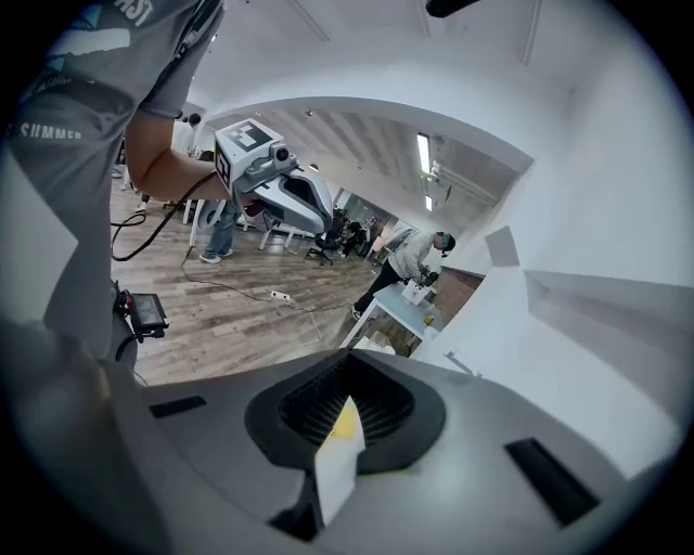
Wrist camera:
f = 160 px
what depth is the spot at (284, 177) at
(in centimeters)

Close to 19.7 cm.

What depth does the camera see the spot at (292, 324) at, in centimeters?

157.0 cm from the camera.

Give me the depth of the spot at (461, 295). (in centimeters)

That's 181.3 cm.

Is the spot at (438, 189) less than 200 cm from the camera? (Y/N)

N

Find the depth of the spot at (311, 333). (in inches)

Approximately 63.5 in.

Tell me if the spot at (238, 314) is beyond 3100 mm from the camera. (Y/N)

N

